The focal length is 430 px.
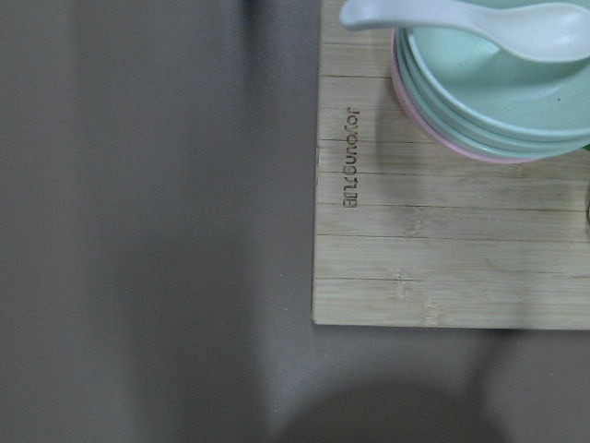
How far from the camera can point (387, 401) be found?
1.028 ft

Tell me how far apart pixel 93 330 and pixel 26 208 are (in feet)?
0.34

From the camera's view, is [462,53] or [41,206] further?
[41,206]

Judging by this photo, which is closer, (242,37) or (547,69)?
(547,69)

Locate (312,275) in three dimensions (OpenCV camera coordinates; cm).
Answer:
(1.2, 4.0, 30.8)

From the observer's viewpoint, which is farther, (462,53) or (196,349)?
(196,349)

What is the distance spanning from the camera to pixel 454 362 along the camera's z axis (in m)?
0.31

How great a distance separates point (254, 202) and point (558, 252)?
220 mm

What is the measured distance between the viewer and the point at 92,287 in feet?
1.02

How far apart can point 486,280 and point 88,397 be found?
301 mm

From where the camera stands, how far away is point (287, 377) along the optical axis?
0.31m

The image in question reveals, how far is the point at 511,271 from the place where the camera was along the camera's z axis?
30.4cm

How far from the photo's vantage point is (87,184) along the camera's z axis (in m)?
0.31

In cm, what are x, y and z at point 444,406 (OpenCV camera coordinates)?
(10.9, 13.7, 31.3)

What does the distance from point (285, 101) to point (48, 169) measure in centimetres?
18.0

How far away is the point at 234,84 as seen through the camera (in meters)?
0.31

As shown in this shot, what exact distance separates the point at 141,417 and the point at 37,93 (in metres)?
0.25

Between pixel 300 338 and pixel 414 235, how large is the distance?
0.11 metres

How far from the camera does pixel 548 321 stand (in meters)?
0.30

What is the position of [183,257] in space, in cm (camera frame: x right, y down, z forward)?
(-8.2, 2.7, 31.2)

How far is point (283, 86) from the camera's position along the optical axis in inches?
12.21
